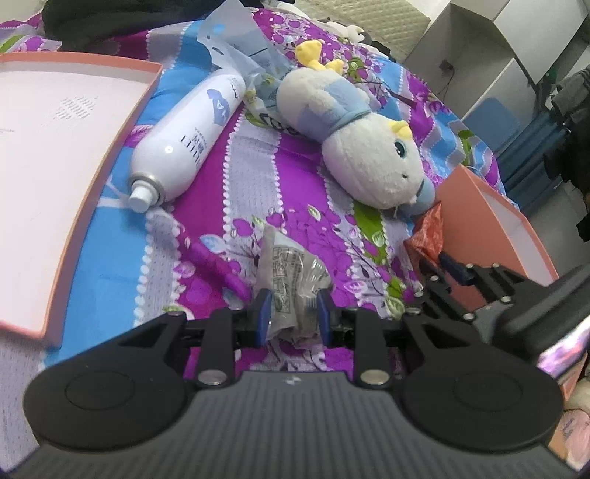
Range to the spot at (x=93, y=134), in cm? No need to be exact. Spell it out.

twenty-one centimetres

Give me the range from the camera to the spot at (x=383, y=212). Report lengths in cm. No need to be exact. Spell it out.

thirty-six centimetres

From the spot at (x=94, y=59), how far is the spot at (x=383, y=212), in cm? No need to be exact. Spell it out.

forty-seven centimetres

